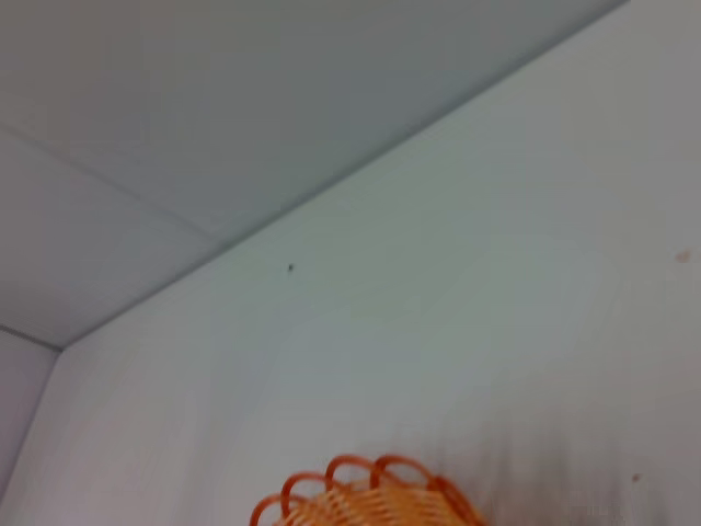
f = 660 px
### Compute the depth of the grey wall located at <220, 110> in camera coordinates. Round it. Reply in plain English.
The distance from the camera to the grey wall located at <220, 110> is 43 cm.

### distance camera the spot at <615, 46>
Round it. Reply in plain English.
The scene depth at the spot at <615, 46> is 32 cm.

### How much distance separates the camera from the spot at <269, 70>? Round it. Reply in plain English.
Along the camera's viewing axis, the spot at <269, 70> is 40 cm out.

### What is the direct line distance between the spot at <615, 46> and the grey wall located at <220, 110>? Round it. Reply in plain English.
A straight line from the spot at <615, 46> to the grey wall located at <220, 110> would be 24 cm long.

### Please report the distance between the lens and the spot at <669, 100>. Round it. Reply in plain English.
In camera coordinates, the spot at <669, 100> has a depth of 28 cm.

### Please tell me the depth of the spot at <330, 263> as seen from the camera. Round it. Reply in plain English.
The z-distance from the camera to the spot at <330, 263> is 43 cm.

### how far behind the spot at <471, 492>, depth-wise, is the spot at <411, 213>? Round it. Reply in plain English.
The distance from the camera to the spot at <411, 213> exceeds that to the spot at <471, 492> by 12 cm.

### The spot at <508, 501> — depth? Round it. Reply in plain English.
The scene depth at the spot at <508, 501> is 25 cm.

